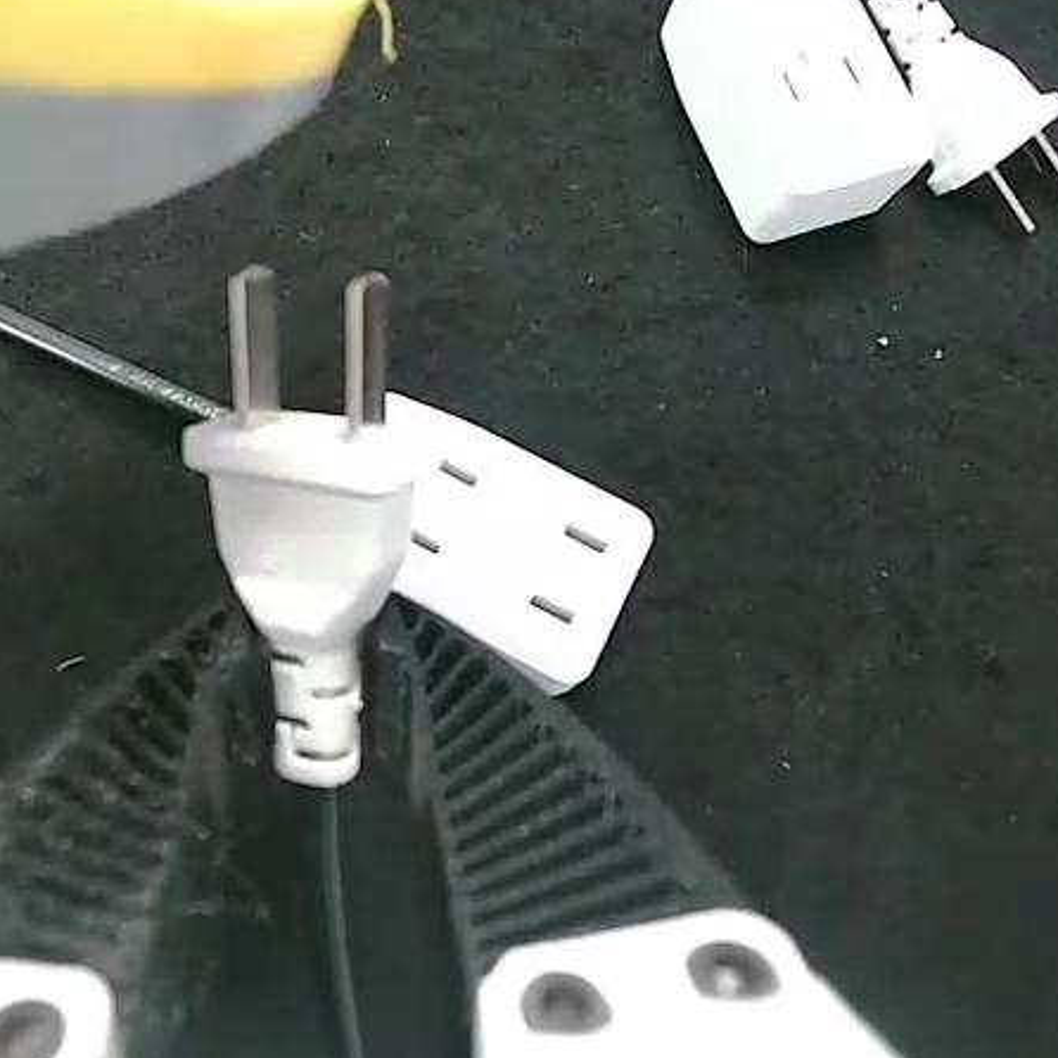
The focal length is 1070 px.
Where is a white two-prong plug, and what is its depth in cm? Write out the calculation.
Location: (295, 489)
Opposite edges: (217, 541), (410, 503)
Size in pixels = √((410 - 217)² + (541 - 503)²) = 197 px
True size ≈ 2.2 cm
Depth = focal length · true size / size in pixels = 1070 · 2.2 / 197 = 11.9 cm
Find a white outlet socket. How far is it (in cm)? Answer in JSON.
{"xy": [530, 561], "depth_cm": 15.2}
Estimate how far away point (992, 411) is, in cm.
18.6
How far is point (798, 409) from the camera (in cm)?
18.4
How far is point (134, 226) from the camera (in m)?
0.18
